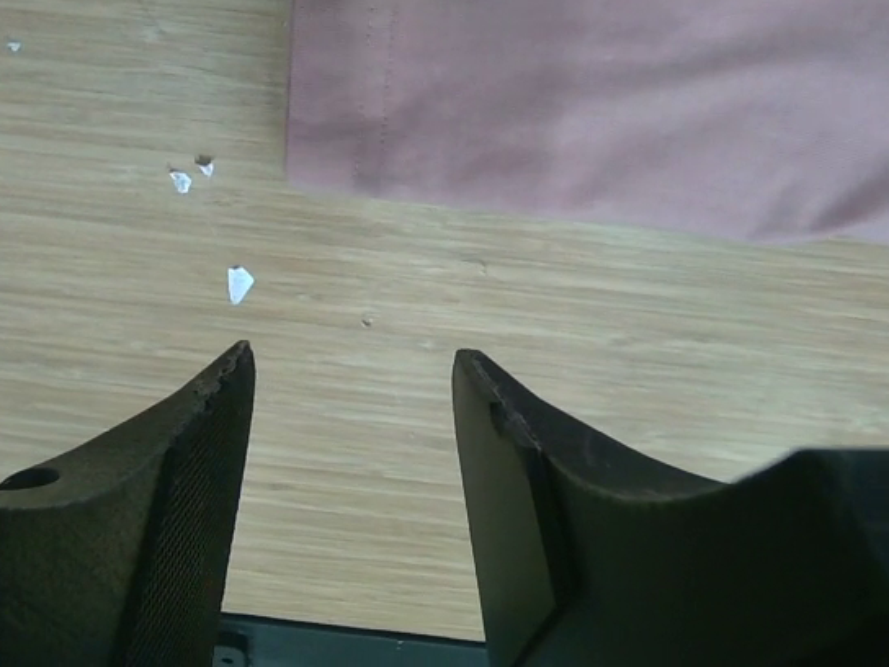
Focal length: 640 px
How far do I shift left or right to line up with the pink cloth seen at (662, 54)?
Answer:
Right by 83 millimeters
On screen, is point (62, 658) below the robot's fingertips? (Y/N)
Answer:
Y
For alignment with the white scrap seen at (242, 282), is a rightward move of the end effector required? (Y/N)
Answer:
N
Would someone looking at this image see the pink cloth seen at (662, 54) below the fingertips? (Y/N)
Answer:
N
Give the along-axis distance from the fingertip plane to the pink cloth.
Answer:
75 millimeters
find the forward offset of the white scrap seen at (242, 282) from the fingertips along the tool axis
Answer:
62 millimeters
